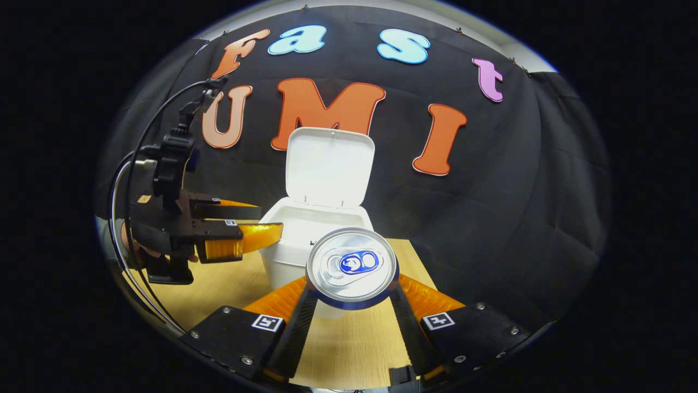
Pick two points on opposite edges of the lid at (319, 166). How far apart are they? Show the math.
True size ≈ 18.5 cm
Edge pixels: (286, 162), (369, 172)
Size in pixels = √((369 − 286)² + (172 − 162)²) = 84 px
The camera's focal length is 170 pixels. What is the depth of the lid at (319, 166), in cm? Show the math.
Depth = focal length × true size ÷ size in pixels = 170 × 18.5 ÷ 84 = 37.4 cm
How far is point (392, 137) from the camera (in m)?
0.47
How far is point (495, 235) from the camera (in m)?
0.48
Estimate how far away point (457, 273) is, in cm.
57.7
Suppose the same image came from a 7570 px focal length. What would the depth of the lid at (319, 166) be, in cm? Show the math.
Depth = focal length × true size ÷ size in pixels = 7570 × 18.5 ÷ 84 = 1667.2 cm
